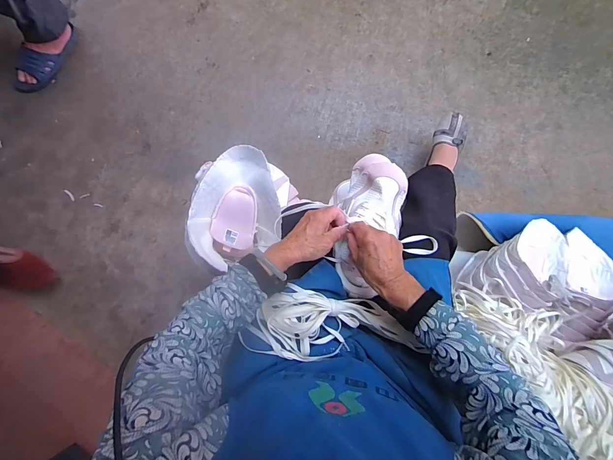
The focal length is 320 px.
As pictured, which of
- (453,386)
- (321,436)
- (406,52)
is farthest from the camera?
(406,52)

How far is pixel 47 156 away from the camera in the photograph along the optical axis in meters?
1.032

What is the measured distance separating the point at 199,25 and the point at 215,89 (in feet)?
0.836

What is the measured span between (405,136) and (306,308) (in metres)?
0.703

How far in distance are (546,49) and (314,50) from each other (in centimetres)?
74.9

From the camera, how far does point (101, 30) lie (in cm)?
112.1

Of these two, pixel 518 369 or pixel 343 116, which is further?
pixel 343 116

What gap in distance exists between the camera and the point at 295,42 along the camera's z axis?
1.092 meters

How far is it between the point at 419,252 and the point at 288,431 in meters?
0.363

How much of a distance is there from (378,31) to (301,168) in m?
0.545

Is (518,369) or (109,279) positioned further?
(109,279)

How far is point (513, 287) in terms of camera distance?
0.693 metres

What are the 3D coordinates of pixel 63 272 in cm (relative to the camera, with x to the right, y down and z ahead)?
(-72.0, 12.7, 96.4)

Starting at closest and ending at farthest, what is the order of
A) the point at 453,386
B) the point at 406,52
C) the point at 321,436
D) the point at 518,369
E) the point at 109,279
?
the point at 321,436 < the point at 453,386 < the point at 518,369 < the point at 109,279 < the point at 406,52

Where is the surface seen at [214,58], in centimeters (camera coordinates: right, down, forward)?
(-30.7, -57.0, 108.1)

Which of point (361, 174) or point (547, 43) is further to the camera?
point (547, 43)

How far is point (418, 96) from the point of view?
103.0 centimetres

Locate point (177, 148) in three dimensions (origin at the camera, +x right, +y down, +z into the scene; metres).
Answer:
(-0.404, -0.255, 1.021)

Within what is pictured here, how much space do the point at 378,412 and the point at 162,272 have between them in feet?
2.560

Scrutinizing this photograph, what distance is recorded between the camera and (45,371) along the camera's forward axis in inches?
35.37

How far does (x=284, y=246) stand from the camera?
0.486m

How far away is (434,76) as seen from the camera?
3.410 feet

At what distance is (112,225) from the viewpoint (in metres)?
0.982
